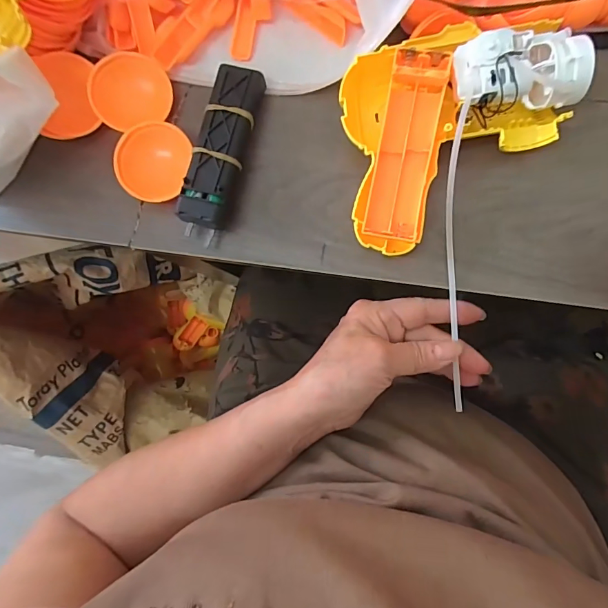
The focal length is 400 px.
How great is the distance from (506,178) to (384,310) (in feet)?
0.378

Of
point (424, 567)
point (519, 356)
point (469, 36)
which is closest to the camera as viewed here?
point (424, 567)

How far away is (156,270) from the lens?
1.828 feet

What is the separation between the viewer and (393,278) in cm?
27.0

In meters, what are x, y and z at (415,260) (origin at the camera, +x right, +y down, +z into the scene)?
(0.074, -0.029, 0.267)

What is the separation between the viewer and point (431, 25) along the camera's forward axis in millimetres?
245

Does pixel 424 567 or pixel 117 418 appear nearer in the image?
pixel 424 567

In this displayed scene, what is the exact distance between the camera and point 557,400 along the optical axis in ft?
1.161

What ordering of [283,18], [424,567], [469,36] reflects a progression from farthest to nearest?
[283,18] → [469,36] → [424,567]

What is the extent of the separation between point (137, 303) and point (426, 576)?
798mm

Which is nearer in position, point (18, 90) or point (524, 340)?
point (18, 90)

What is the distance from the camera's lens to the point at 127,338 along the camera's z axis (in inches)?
33.82

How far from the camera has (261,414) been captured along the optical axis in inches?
10.10

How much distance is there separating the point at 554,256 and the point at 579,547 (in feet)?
0.580

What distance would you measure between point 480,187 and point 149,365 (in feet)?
2.443

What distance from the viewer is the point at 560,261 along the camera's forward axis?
0.846ft

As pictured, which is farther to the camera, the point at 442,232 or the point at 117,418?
the point at 117,418

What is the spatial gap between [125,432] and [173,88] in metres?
0.468

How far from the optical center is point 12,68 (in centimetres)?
24.7

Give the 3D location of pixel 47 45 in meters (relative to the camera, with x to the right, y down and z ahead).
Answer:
(-0.177, -0.178, 0.278)

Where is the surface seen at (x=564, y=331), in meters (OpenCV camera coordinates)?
(0.243, 0.025, 0.375)

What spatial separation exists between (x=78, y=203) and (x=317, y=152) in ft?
0.609

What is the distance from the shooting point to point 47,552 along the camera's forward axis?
0.787 feet
